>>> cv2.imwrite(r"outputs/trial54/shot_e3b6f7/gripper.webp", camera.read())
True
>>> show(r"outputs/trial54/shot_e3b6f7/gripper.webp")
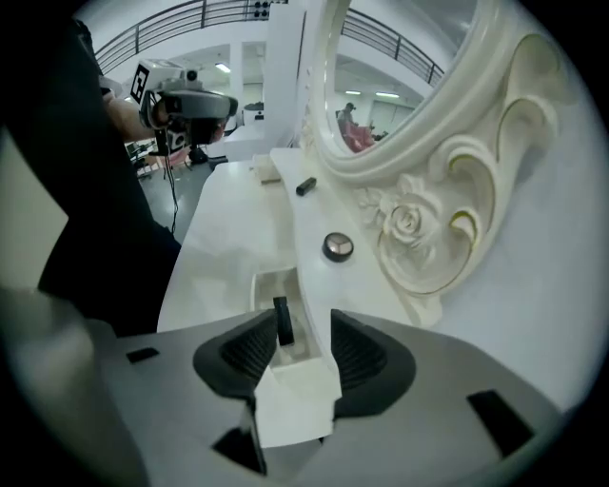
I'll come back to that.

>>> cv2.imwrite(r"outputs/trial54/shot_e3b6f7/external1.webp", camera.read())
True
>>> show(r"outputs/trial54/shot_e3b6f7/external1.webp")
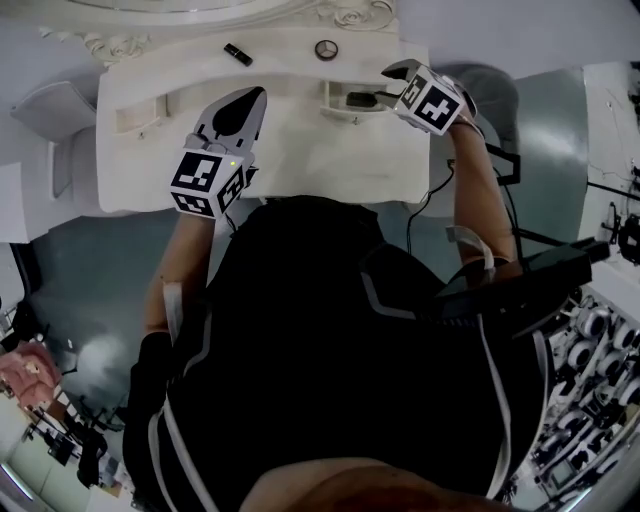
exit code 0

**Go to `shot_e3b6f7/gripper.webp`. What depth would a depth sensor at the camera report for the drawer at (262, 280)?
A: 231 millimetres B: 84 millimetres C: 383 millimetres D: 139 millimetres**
A

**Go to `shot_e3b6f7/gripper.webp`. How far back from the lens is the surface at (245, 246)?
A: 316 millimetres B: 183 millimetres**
A

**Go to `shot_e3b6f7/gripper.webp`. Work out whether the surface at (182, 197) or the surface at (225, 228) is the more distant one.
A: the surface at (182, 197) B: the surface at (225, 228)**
A

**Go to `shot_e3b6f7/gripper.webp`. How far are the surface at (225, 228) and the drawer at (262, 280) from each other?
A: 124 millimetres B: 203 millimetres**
B

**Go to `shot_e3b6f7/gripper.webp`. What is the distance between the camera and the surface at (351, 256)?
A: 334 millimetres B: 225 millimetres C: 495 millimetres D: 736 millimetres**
B

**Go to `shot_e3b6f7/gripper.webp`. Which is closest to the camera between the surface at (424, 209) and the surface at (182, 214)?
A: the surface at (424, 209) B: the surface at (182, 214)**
A

